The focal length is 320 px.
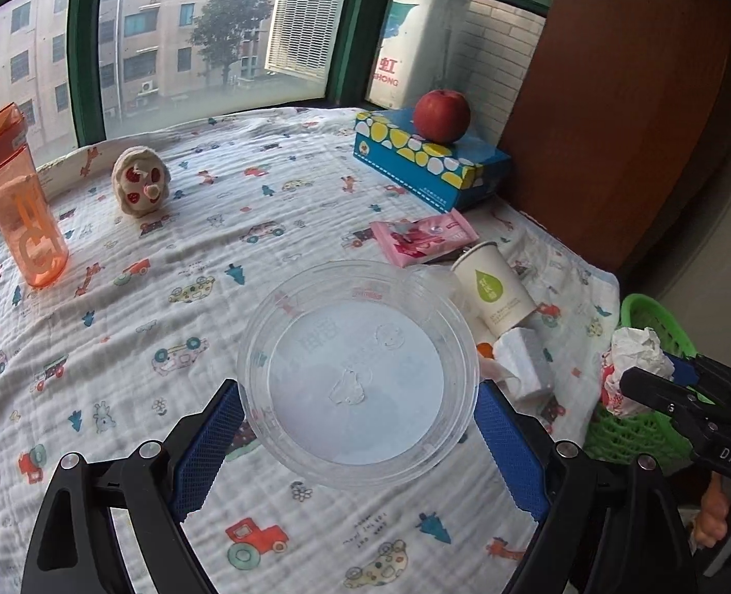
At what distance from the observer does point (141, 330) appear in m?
0.231

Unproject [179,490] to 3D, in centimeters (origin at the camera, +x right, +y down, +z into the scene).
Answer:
(-4.6, 4.8, 5.8)

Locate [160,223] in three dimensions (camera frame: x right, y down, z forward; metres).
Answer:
(-0.253, -0.092, 0.328)

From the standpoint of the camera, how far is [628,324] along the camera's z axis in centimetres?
28.2

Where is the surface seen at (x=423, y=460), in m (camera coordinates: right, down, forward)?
(0.023, 0.064, 0.113)

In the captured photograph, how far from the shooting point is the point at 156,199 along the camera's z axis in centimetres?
32.8

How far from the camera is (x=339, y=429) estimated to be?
11.8 cm

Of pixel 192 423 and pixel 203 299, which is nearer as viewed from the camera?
pixel 192 423

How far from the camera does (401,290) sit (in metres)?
0.140

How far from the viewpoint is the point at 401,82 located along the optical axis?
2.810ft

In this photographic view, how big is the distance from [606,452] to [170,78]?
0.912 m

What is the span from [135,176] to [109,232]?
0.269ft

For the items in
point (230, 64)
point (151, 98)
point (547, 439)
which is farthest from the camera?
point (230, 64)

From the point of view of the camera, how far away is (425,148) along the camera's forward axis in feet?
1.337

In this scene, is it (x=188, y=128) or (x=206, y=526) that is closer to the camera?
(x=206, y=526)

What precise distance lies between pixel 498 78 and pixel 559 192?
2.688 ft

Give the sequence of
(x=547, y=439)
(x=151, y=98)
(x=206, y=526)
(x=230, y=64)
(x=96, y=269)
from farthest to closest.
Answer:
(x=230, y=64)
(x=151, y=98)
(x=96, y=269)
(x=206, y=526)
(x=547, y=439)

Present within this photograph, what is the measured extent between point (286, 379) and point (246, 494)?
0.122 m

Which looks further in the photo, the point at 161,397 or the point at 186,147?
the point at 186,147

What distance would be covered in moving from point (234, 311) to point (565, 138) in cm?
52.4

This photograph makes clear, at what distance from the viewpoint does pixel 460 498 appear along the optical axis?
195mm

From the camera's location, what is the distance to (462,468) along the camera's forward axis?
8.39 inches

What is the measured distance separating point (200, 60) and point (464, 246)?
0.589 m
